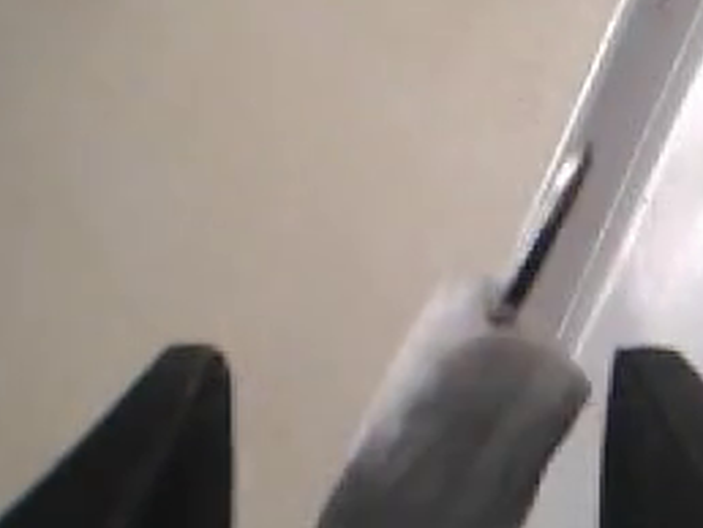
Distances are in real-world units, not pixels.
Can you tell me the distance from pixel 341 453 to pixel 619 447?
217 mm

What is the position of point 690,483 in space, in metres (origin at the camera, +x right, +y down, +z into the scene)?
(0.023, 0.015, 0.093)

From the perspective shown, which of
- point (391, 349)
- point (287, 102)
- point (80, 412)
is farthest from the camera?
point (80, 412)

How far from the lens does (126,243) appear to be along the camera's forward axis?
1.532 ft

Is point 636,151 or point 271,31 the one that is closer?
point 636,151

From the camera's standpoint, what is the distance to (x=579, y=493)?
0.253 meters

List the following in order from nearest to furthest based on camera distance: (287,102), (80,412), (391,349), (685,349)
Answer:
(685,349) → (391,349) → (287,102) → (80,412)

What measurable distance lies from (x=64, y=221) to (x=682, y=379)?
438mm

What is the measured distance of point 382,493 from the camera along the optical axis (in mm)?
116

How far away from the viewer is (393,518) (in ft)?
0.379

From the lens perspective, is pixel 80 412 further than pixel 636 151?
Yes

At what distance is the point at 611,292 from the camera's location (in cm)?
25.6

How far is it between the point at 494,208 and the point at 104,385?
0.202 m

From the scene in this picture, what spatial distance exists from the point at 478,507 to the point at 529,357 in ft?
0.043

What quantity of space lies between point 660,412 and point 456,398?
0.019 m

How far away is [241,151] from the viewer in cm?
40.6

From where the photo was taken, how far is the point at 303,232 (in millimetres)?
362

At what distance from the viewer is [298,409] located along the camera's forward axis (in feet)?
1.136

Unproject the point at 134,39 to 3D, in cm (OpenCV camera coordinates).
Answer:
(-8.1, -8.4, 50.3)

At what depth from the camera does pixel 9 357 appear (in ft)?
1.776

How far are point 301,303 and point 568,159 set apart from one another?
0.113 metres

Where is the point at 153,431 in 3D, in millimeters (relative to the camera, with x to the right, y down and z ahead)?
(-14, 12, 101)

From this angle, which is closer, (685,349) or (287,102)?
(685,349)
